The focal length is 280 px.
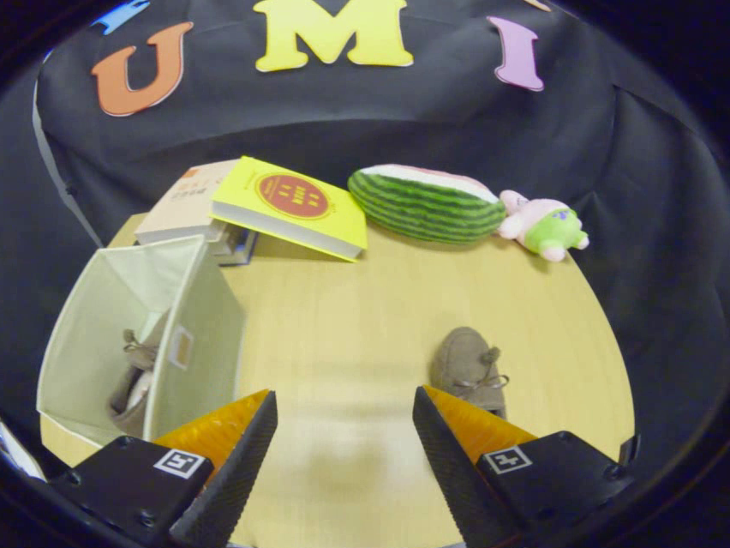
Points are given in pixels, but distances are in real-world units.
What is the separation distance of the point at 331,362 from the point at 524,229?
17.24 inches

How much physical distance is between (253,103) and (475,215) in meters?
0.56

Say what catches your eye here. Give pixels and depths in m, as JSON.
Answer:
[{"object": "pale fabric storage box", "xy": [195, 348], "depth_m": 0.210}, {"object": "watermelon-slice plush", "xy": [427, 202], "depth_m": 0.425}, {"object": "wooden table", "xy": [341, 314], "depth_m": 0.390}, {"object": "yellow book", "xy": [290, 203], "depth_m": 0.426}]

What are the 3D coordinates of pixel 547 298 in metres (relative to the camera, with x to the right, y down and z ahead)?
(0.332, 0.045, 0.418)

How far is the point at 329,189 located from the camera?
516mm

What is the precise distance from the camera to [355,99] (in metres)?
0.51

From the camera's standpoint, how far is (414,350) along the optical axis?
35.2 cm

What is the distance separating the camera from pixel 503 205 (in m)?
0.45

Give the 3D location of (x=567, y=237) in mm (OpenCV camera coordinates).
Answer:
(385, -81, 410)

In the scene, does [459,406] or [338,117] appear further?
[338,117]

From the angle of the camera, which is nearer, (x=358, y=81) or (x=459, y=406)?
(x=459, y=406)

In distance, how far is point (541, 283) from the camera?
0.44 meters

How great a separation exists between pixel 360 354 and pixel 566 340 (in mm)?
348

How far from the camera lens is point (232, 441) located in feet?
0.26

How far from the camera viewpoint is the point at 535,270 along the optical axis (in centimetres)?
46.4

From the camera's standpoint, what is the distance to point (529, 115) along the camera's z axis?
1.694ft

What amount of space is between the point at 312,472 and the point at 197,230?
0.42m
